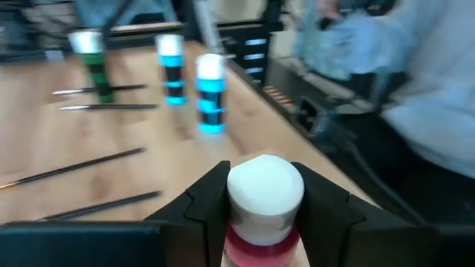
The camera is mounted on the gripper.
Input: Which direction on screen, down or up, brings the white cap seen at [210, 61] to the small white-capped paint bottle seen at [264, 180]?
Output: down
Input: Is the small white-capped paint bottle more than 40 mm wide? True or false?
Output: false
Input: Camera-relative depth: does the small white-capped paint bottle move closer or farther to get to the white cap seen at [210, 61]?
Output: farther
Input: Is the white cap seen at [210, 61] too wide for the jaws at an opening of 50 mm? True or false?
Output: false
